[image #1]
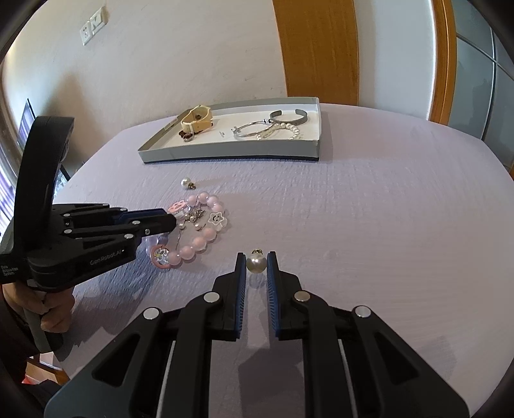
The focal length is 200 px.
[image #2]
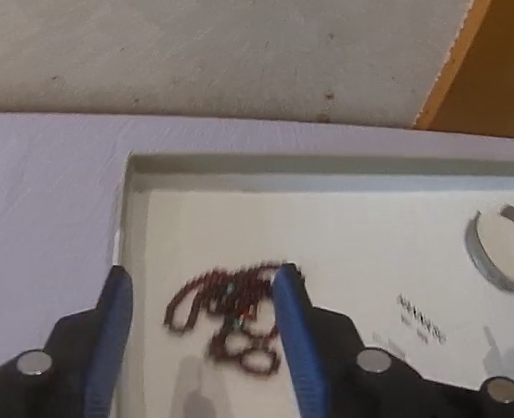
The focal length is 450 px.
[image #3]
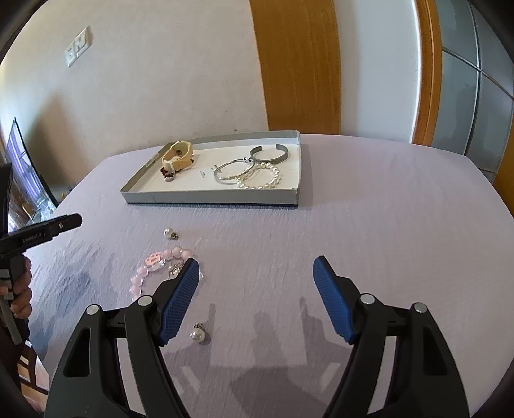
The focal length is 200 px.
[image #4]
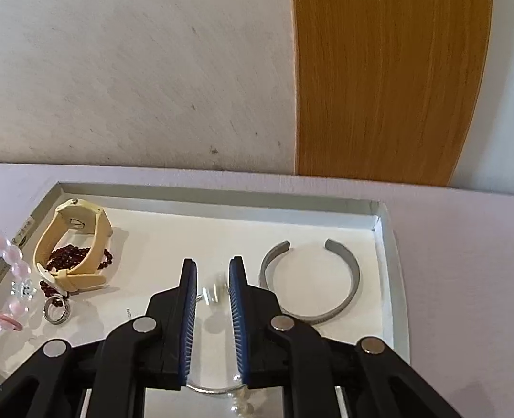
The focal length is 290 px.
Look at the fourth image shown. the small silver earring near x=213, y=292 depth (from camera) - 18.8 cm.
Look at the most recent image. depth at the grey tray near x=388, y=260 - 18.5 cm.
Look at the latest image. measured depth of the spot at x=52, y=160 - 33.9 cm.
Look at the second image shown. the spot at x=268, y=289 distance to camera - 22.1 cm.
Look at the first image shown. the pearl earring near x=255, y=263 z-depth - 12.2 cm.
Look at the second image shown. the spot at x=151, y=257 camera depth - 22.1 cm.
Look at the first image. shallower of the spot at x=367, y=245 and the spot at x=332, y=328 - The spot at x=332, y=328.
